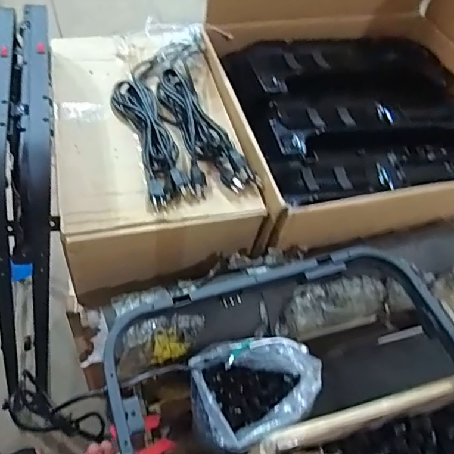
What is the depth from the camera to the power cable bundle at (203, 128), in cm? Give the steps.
Edge pixels: (162, 70), (239, 191)
Real span parallel to the image plane ≈ 27.1 cm
Span in the image = √((239 − 162)² + (191 − 70)²) = 143 px
Focal length ≈ 450 px
Depth = focal length × real span / span in the image = 450 × 27.1 / 143 = 85.3 cm
